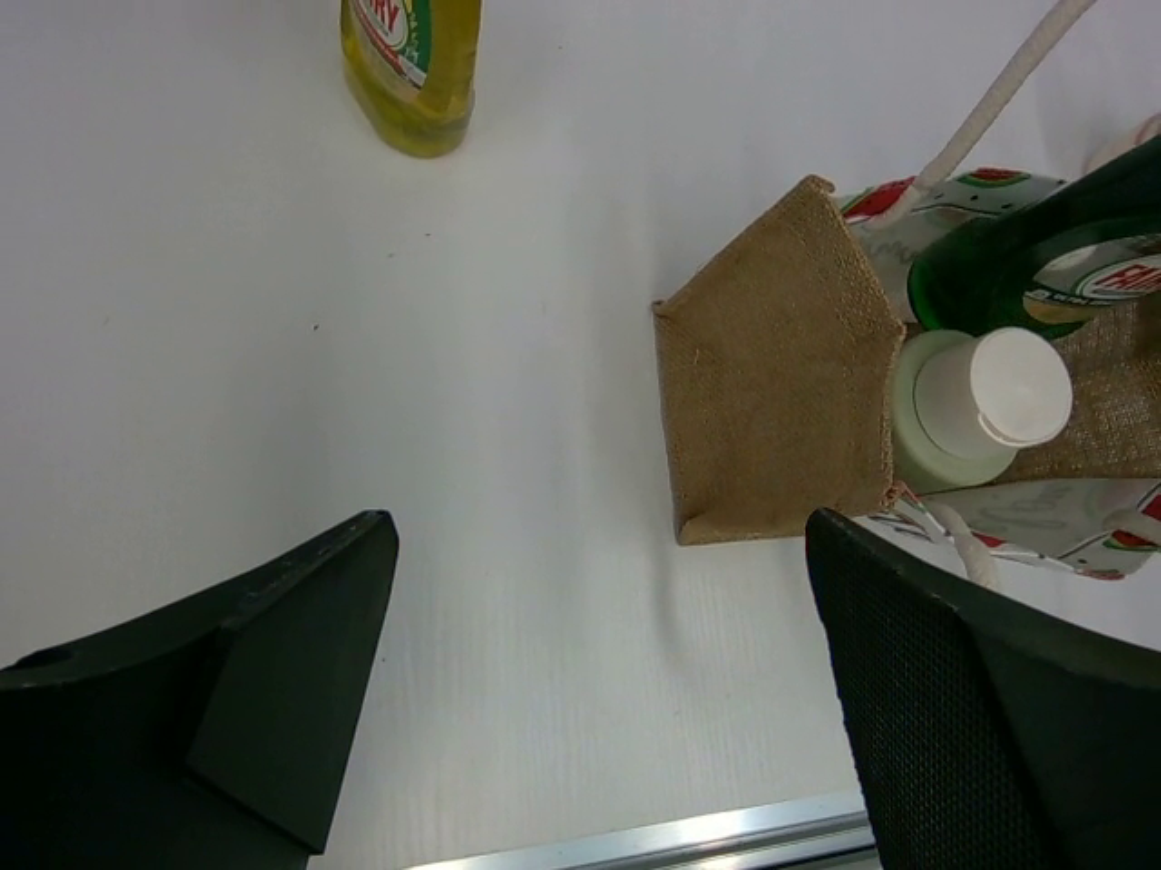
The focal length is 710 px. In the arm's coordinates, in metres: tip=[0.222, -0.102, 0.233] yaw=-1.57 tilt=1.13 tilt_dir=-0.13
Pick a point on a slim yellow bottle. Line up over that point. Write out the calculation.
Slim yellow bottle: pixel (409, 49)
Spot straight below the gripper: (478, 576)
Gap right in the image ≈ -0.050 m
Gap up in the image ≈ 0.228 m
Image right, in the arm's axes = (cos(yaw), sin(yaw)) = (cos(-1.57), sin(-1.57)) = (0.001, -1.000)
Image up, in the arm's axes = (-sin(yaw), cos(yaw)) = (1.000, 0.001)
Move = gap right * image right + gap up * image up = -0.050 * (0.001, -1.000) + 0.228 * (1.000, 0.001) = (0.228, 0.050) m
Target = tip + move = (0.222, -0.102) + (0.228, 0.050) = (0.450, -0.052) m
Distance to move = sqrt(0.228^2 + 0.050^2) = 0.233 m
Lined up before moving (within 0.02 m)? 0.233 >= 0.02, so no
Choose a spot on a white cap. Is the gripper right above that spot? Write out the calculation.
White cap: pixel (993, 394)
Spot straight below the gripper: (478, 576)
Gap right in the image ≈ 0.176 m
Gap up in the image ≈ 0.063 m
Image right, in the arm's axes = (cos(yaw), sin(yaw)) = (cos(-1.57), sin(-1.57)) = (0.001, -1.000)
Image up, in the arm's axes = (-sin(yaw), cos(yaw)) = (1.000, 0.001)
Move = gap right * image right + gap up * image up = 0.176 * (0.001, -1.000) + 0.063 * (1.000, 0.001) = (0.063, -0.176) m
Target = tip + move = (0.222, -0.102) + (0.063, -0.176) = (0.285, -0.278) m
Distance to move = sqrt(0.063^2 + (-0.176)^2) = 0.187 m
Lined up (within 0.02 m)? 0.187 >= 0.02, so no
